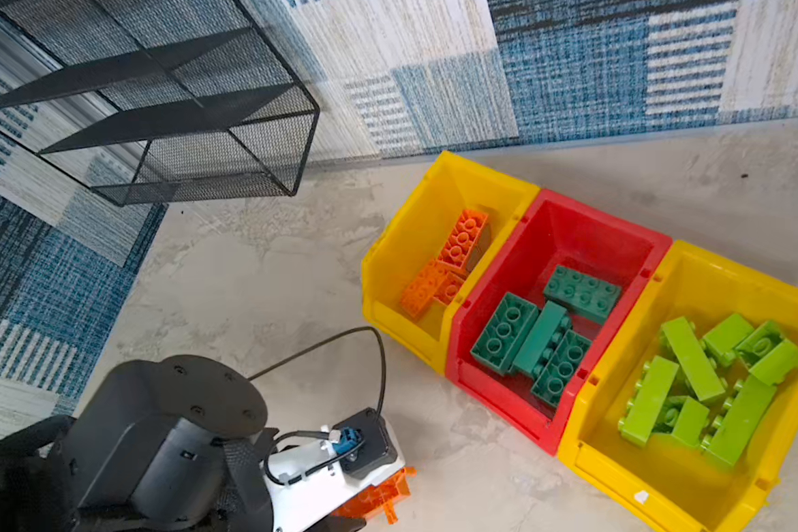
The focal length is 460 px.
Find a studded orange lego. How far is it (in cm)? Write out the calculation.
Position in the image: (469, 238)
Edges: (455, 268), (482, 212)
Size in the image = √((482 - 455)² + (268 - 212)²) = 62 px
Actual size ≈ 6.5 cm
Distance = focal length · actual size / size in the image = 460 · 6.5 / 62 = 48.2 cm
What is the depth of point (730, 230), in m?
0.416
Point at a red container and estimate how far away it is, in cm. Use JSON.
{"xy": [564, 233], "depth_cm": 43.3}
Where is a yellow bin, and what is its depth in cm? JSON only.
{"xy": [696, 499], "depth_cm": 34.5}
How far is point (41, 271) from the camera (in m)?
0.675
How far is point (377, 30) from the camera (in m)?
0.487
